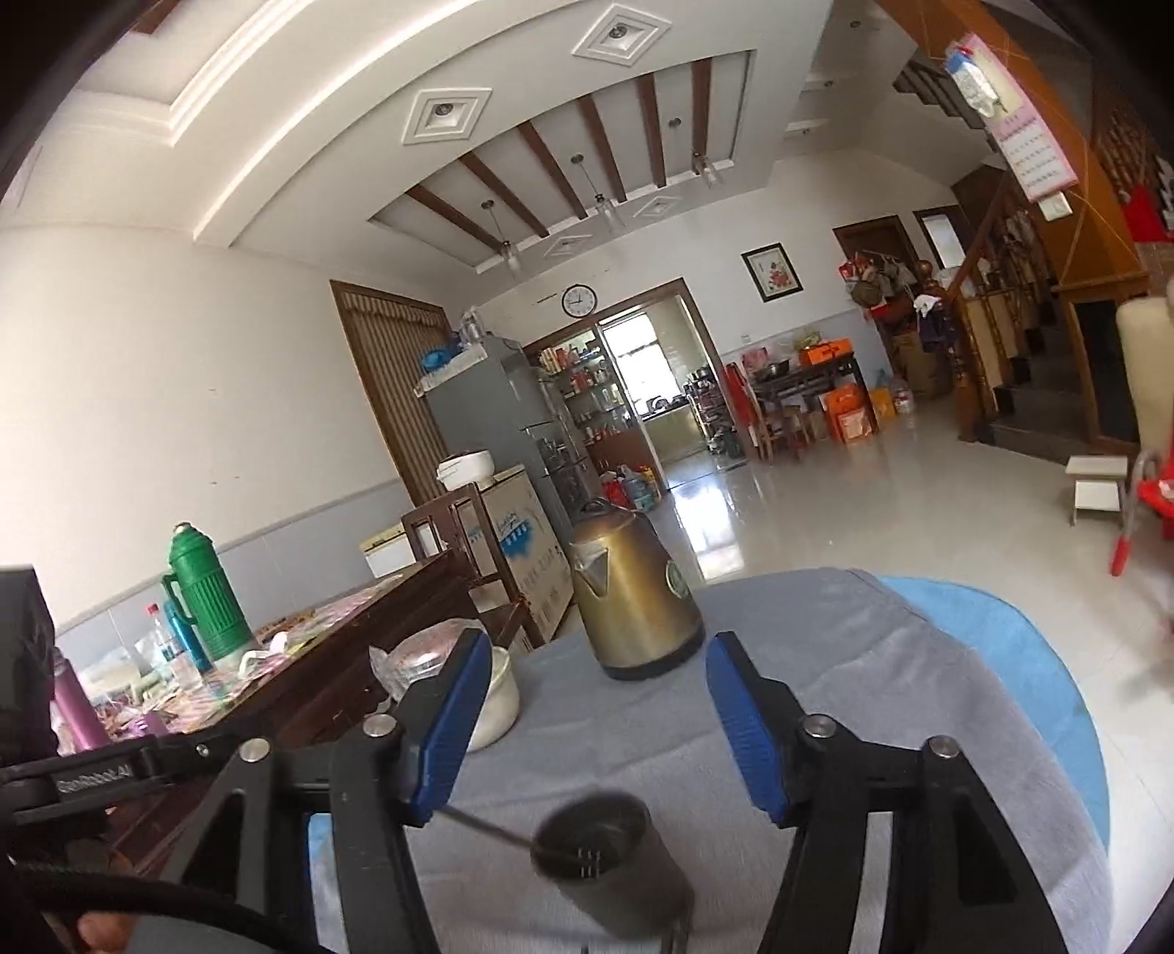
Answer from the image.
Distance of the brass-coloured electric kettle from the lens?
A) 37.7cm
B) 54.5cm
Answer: B)
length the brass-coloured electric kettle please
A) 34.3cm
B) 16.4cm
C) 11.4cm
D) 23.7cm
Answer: D)
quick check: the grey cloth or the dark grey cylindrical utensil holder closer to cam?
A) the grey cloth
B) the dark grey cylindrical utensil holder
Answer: B)
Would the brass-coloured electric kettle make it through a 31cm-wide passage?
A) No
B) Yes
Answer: B)
